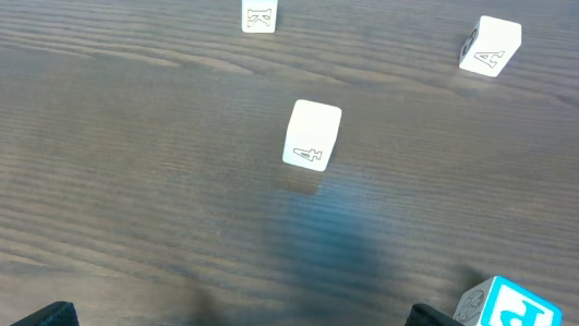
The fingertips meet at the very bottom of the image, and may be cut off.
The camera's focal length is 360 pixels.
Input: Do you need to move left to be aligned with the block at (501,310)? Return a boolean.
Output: False
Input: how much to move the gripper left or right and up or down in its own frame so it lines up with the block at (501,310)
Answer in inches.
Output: Right by 4.7 in, then down by 1.7 in.
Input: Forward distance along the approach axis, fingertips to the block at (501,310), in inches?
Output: 1.9 in.
